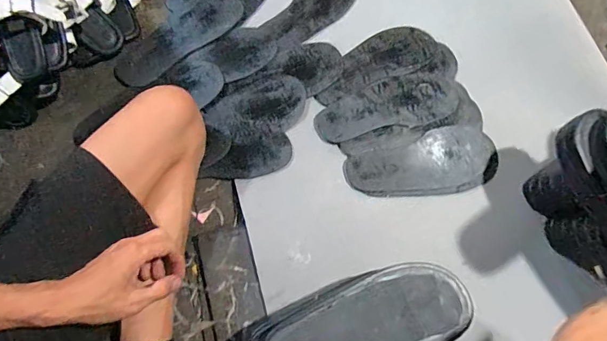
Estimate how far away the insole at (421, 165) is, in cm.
66.7
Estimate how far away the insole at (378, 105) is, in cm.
71.2
